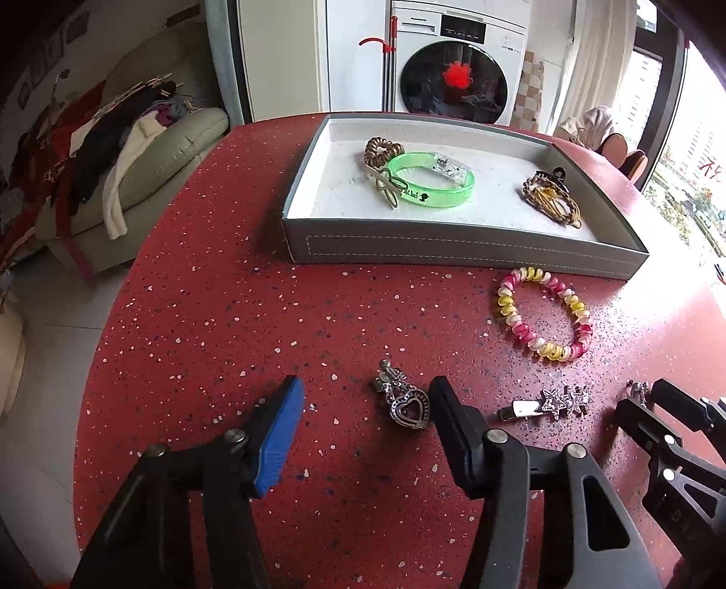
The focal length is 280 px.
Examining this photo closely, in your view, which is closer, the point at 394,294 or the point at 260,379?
the point at 260,379

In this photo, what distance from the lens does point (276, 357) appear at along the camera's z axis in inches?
5.40

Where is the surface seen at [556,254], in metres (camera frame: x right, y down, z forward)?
(0.127, -0.037, 0.153)

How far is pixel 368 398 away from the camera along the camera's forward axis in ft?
0.410

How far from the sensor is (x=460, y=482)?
6.7 centimetres

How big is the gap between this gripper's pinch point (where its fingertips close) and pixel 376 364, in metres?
0.011

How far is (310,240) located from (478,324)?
4.16 inches

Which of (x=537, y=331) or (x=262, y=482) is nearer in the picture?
(x=262, y=482)

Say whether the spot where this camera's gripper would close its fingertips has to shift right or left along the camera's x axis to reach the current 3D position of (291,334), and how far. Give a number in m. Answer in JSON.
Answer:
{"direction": "left", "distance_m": 0.039}

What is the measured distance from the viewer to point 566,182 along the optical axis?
24.6 centimetres

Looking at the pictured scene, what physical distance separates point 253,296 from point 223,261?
0.046 metres

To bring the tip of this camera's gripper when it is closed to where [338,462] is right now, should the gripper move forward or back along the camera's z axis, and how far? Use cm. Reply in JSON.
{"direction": "back", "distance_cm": 2.2}

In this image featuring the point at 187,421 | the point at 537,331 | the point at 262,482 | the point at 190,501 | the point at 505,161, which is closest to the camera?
the point at 262,482

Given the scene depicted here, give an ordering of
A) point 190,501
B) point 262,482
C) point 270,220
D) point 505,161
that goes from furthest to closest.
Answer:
point 505,161 → point 270,220 → point 190,501 → point 262,482

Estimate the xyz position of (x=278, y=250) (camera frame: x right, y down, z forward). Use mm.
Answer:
(-60, -41, 181)

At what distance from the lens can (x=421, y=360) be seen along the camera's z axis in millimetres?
136

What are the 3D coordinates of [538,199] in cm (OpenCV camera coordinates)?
(16.0, -10.3, 21.1)

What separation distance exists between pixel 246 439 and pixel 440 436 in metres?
0.068

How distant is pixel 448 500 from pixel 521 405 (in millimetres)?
54

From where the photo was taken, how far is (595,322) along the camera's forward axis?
14.7 cm

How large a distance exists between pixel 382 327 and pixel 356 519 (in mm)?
95

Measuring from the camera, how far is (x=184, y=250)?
0.188 m

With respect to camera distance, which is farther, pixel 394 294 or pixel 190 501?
pixel 394 294

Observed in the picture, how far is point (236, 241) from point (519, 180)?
0.279 meters

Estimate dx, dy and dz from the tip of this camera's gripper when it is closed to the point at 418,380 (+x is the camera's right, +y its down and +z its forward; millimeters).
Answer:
(25, -1, -1)

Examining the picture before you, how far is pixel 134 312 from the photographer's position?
0.154 meters

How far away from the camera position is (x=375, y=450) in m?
0.111
